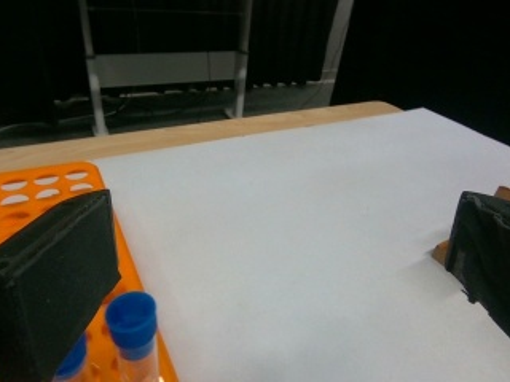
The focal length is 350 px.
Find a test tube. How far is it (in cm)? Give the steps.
Pixel: (129, 312)
Opposite edges: (111, 338), (156, 336)
Apparent span = √((156 - 111)² + (338 - 336)²) = 45 px
Real span ≈ 1.4 cm
Distance from the camera = focal length × real span / apparent span = 350 × 1.4 / 45 = 10.9 cm
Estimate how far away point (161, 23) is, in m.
1.823
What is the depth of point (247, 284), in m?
0.272
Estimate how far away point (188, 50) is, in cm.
198.5
